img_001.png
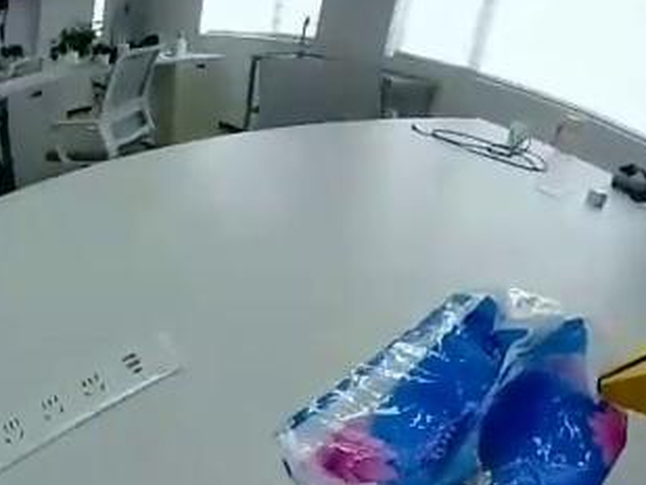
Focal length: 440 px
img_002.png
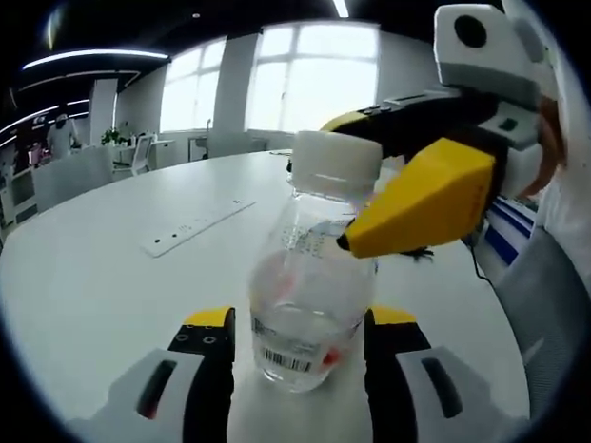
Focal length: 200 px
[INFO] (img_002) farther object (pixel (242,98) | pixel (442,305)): Pixel (242,98).
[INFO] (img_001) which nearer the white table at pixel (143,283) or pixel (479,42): The white table at pixel (143,283).
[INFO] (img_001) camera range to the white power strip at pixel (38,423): 28.1 centimeters.
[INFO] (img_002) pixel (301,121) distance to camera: 239.1 centimeters.
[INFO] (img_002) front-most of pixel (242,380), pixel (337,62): Pixel (242,380).
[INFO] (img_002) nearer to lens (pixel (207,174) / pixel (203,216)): Pixel (203,216).
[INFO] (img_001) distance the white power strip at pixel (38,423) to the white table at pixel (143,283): 20.2 centimeters.
